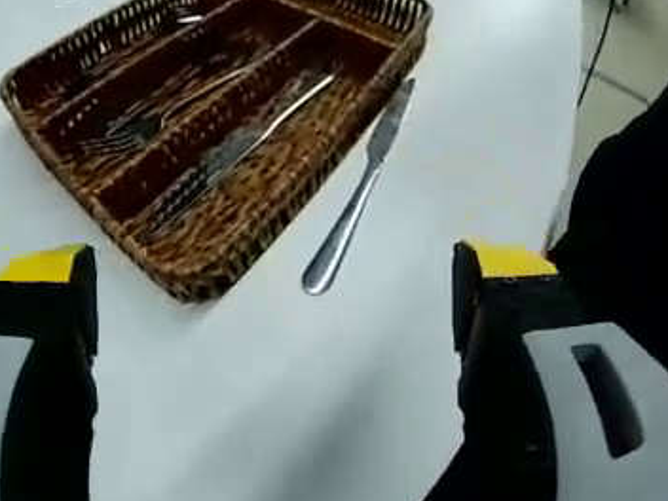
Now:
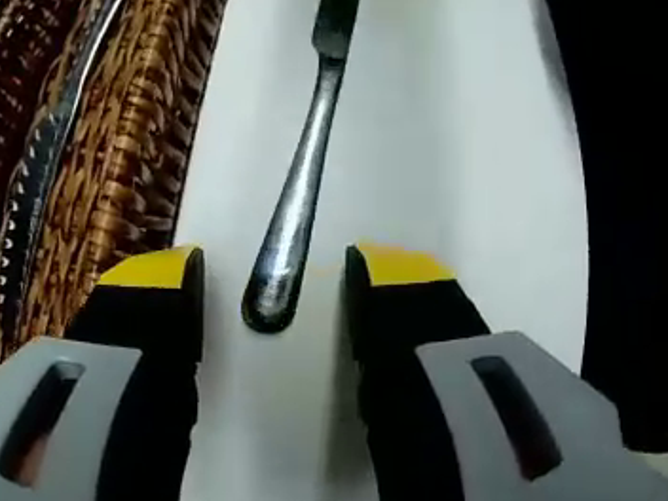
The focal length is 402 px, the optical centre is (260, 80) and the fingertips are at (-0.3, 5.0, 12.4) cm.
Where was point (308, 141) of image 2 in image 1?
[356, 202]
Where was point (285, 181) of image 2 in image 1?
[338, 219]
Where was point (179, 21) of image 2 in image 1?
[345, 123]
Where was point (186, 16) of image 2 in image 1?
[350, 122]
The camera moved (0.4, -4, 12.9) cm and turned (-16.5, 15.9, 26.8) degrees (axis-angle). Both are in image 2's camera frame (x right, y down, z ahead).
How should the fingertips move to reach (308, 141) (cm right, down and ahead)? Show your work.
Same point in image 1: (356, 202)
Lens distortion: too large to triangulate
Depth by eye: about 16.1 cm
Right of the camera = (x - centre x) * depth / focal length = (308 - 260) * 16.1 / 402 = 1.9 cm
Down from the camera = (y - centre y) * depth / focal length = (141 - 80) * 16.1 / 402 = 2.4 cm
Offset = (right, down, depth) - fingertips = (1.9, 2.4, 16.1) - (-0.3, 5.0, 12.4) = (2.2, -2.6, 3.7) cm
Between the fingers? no
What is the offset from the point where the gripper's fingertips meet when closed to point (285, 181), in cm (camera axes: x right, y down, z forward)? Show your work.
Same point in image 1: (338, 219)
Lens distortion: small
Corrected for the turn = (338, 219) rotated by (16.5, -15.9, -26.8) degrees = (252, 78)
Shift in y = 78 - 181 = -103 px
Pixels from centre = 78 - 80 = -2 px
Depth = (focal length * move down - pixels from centre * move ahead) / shift = (402 * (-4) - (-2) * 12.9) / (-103) = (-1608 - (-25.8)) / (-103) = -1582.2 / (-103) = 15.4 cm
Right of the camera = (x - centre x) * depth / focal length = (285 - 260) * 15.4 / 402 = 1.0 cm
Down from the camera = (y - centre y) * depth / focal length = (181 - 80) * 15.4 / 402 = 3.9 cm
Offset = (right, down, depth) - fingertips = (1.0, 3.9, 15.4) - (-0.3, 5.0, 12.4) = (1.3, -1.1, 3.0) cm
Between the fingers? no
